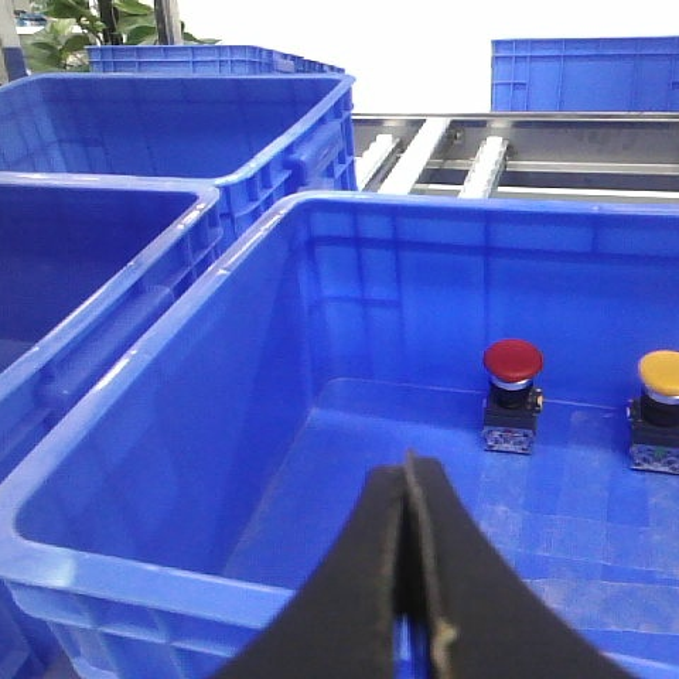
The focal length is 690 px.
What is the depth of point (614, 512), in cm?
40.5
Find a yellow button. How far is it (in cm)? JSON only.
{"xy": [672, 374], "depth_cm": 40.1}
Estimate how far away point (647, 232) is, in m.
0.405
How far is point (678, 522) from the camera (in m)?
0.396
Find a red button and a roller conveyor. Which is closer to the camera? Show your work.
Red button: at (515, 362), depth ≈ 42.1 cm
Roller conveyor: at (579, 150), depth ≈ 88.9 cm
Compare the depths: 42.1 < 88.9
Closer to the camera: red button
